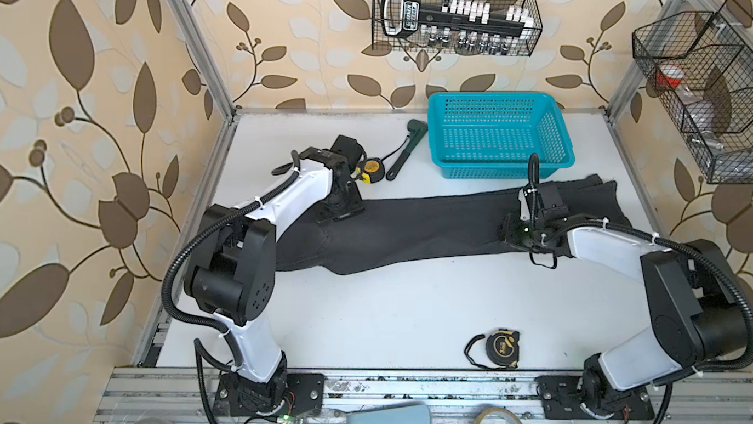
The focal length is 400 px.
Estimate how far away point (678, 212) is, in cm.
99.0
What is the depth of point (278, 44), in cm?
109.6
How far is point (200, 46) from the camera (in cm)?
106.7
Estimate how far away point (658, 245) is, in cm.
52.7
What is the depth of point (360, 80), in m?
1.178
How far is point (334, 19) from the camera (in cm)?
102.2
